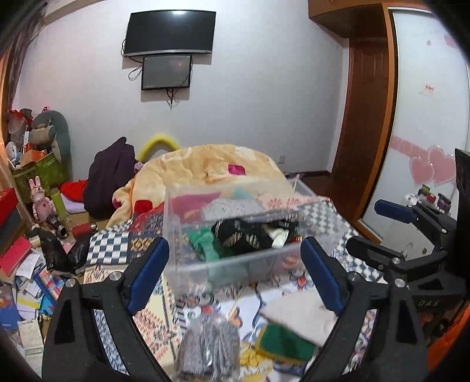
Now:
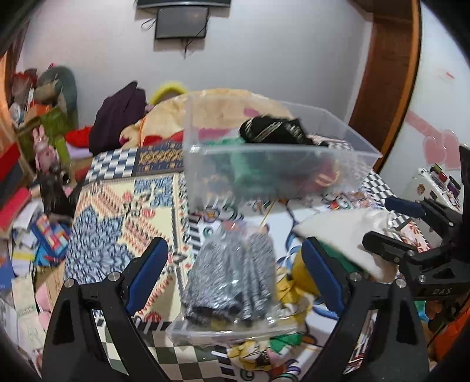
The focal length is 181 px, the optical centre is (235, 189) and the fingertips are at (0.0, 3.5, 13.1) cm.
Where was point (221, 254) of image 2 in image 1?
[198, 338]
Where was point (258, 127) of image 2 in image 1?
[224, 235]
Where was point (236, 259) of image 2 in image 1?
[209, 341]
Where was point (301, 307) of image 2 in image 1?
[261, 369]
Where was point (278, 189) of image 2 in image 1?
[249, 274]
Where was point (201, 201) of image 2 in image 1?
[184, 289]
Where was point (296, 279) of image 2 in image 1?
[257, 349]
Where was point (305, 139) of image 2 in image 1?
[263, 245]
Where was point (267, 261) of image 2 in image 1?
[231, 342]
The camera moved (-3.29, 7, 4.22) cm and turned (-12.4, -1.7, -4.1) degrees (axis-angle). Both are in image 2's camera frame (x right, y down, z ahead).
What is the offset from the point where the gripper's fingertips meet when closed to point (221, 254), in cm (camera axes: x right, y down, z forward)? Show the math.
Same point in image 1: (198, 338)
Lens distortion: too large to triangulate
Estimated depth ≈ 12.4 cm
Right of the camera ≈ -1.0 cm
Down from the camera ≈ 4.6 cm
From the fingertips = (right, down, depth) − fingertips = (-1.0, 4.6, 12.4) − (0.0, 3.5, 13.1) = (-1.0, 1.1, -0.7) cm
Would the fingertips close on that exact spot? yes
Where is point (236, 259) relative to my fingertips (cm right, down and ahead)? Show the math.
Same point in image 1: (209, 341)
Lens distortion: too large to triangulate
Estimated depth ≈ 12.2 cm
Right of the camera ≈ 0.1 cm
Down from the camera ≈ 4.9 cm
From the fingertips = (right, down, depth) − fingertips = (0.1, 4.9, 12.2) − (0.0, 3.5, 13.1) = (0.1, 1.4, -0.9) cm
Would the fingertips close on that exact spot? maybe
